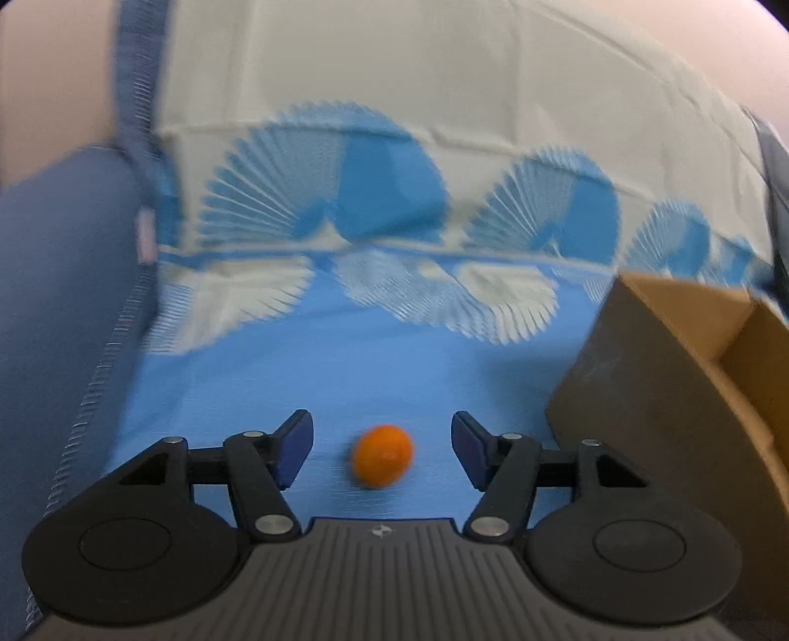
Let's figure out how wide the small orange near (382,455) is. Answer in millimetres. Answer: 42 mm
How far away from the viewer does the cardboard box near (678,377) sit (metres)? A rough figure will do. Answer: 0.15 m
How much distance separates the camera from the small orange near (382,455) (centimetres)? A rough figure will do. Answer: 21 cm
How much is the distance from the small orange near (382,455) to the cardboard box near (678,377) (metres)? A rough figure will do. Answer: 0.18 m
